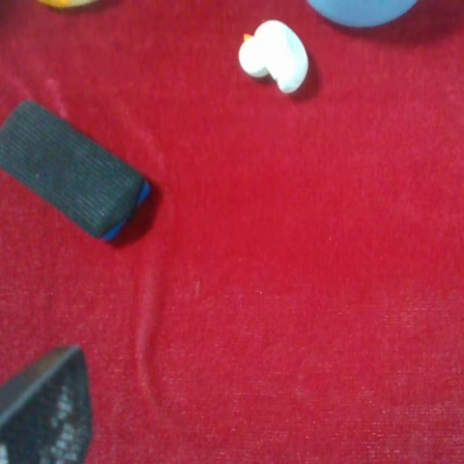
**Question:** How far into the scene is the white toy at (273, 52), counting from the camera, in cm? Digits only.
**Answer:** 43

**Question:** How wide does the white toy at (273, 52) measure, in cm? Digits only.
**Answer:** 5

